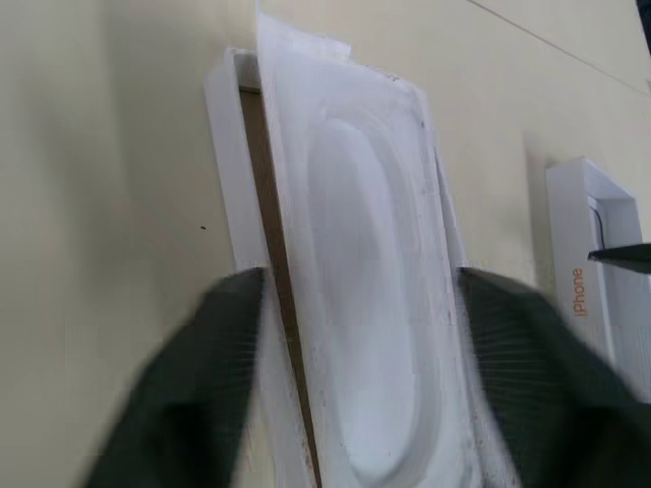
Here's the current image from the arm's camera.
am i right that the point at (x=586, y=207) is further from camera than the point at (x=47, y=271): yes
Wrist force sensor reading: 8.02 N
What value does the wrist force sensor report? The wrist force sensor reports 8.02 N.
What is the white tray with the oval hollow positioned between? The two dark gripper fingers
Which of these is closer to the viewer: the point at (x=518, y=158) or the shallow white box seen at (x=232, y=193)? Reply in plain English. Measured from the camera, the closer of the point at (x=518, y=158) and the shallow white box seen at (x=232, y=193) is the shallow white box seen at (x=232, y=193).
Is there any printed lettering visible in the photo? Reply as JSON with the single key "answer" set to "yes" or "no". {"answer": "yes"}
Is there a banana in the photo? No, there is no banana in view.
